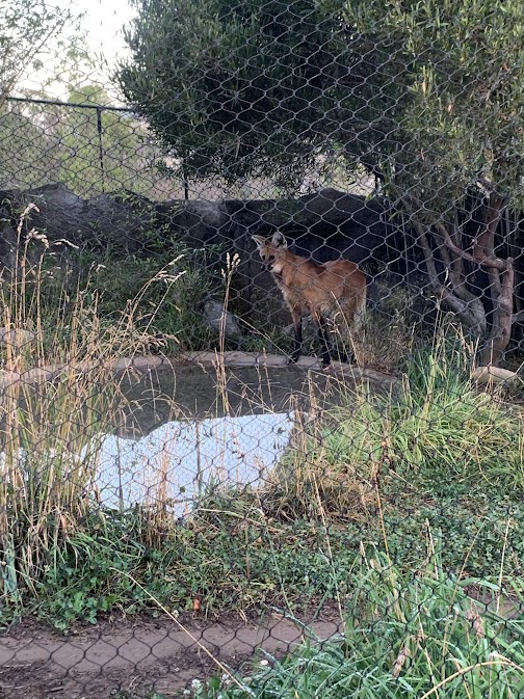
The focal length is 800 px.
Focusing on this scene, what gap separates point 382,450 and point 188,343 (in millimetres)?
3377

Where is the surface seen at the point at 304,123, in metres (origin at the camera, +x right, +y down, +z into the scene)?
(0.21, -1.12, 3.90)

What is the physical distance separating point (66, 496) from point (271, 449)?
99 centimetres

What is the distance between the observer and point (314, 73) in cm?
421

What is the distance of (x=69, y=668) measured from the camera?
2.41 meters

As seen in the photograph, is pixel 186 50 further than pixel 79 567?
Yes

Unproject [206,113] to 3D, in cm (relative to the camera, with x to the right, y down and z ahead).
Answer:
(-27, -115, 387)

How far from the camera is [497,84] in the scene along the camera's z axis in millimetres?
3637

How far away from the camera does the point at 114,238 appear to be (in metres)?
6.38

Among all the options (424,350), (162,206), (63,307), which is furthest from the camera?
(162,206)

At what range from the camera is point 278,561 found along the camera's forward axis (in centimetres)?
283

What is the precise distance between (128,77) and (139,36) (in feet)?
1.63

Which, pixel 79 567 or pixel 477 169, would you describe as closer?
pixel 79 567

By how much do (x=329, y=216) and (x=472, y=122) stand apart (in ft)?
9.80

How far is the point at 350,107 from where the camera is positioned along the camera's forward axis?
3.95m

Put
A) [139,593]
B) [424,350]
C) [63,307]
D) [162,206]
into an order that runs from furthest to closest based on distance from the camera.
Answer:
[162,206] → [424,350] → [63,307] → [139,593]

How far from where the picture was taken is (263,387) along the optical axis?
5187 mm

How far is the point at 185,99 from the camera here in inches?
155

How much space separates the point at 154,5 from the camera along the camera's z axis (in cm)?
414

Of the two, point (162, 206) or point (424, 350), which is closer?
point (424, 350)

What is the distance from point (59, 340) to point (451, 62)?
2.19m

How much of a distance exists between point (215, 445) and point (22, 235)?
3305mm

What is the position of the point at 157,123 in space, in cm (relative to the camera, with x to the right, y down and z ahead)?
(-49, -108, 379)
